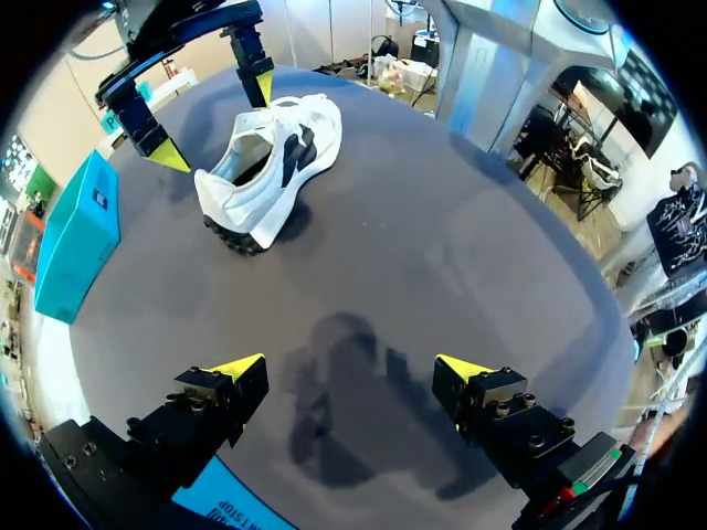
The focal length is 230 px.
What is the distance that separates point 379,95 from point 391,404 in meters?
0.571

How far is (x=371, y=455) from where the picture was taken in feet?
0.635

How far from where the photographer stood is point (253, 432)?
0.201 metres

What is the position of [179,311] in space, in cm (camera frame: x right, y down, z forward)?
(-23.4, 5.6, 25.1)

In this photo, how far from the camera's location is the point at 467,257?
273 millimetres

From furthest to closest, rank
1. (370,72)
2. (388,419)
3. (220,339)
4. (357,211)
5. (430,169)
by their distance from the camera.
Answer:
(370,72)
(430,169)
(357,211)
(220,339)
(388,419)

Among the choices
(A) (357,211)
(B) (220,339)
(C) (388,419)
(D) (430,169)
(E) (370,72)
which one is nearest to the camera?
(C) (388,419)

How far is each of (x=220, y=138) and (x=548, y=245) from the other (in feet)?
2.135

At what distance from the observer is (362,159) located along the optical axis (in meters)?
0.334

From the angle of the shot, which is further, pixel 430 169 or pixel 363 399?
pixel 430 169

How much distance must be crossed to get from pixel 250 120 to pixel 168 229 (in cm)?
22.9

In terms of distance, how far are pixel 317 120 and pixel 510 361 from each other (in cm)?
41.5

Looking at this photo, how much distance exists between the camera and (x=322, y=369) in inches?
9.06

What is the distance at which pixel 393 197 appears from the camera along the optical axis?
0.306 metres

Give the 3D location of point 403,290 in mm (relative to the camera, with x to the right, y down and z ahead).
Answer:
(59, 23, 259)

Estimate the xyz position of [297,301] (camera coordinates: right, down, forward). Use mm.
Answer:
(-61, 36, 257)

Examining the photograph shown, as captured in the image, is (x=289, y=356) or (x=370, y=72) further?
(x=370, y=72)

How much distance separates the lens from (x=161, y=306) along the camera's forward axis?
0.253 m

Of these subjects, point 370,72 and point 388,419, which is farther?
point 370,72

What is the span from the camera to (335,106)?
306mm

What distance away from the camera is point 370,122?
14.66 inches

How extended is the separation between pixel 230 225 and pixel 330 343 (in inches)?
6.58

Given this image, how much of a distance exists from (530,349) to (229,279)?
40.3 cm
